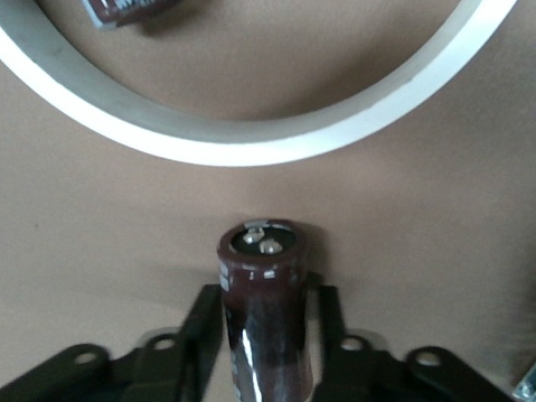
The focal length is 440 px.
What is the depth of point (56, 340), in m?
0.18
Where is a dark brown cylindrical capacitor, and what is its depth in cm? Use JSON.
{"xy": [263, 252], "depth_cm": 13.6}
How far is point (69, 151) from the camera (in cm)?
15.1
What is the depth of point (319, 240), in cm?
15.4
